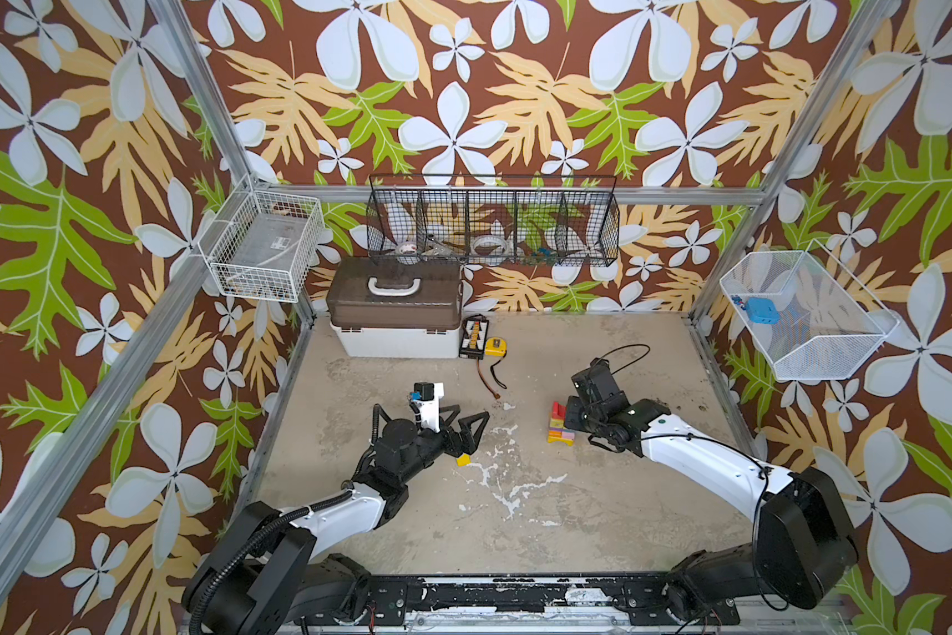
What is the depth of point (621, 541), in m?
0.829
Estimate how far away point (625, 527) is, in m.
0.848
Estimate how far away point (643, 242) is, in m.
1.071
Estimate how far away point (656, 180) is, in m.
0.939
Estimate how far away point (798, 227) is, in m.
0.876
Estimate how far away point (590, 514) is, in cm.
86.5
